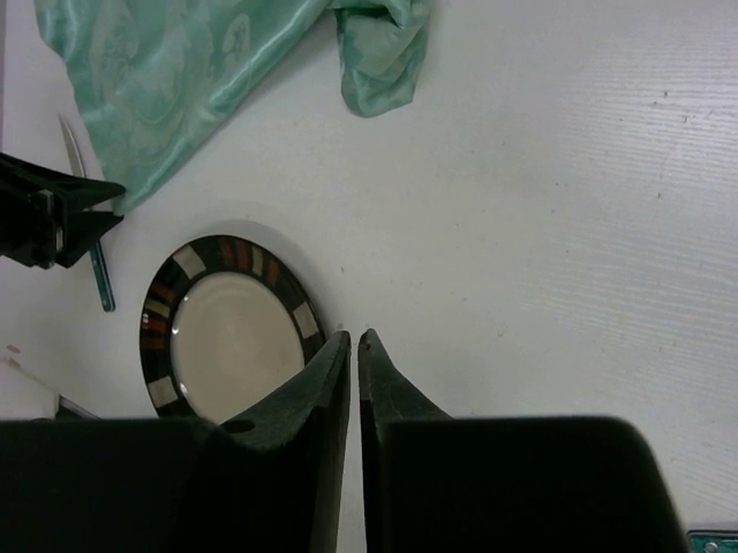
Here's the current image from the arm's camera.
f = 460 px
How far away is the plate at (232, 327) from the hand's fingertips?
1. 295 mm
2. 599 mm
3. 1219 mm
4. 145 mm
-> 1
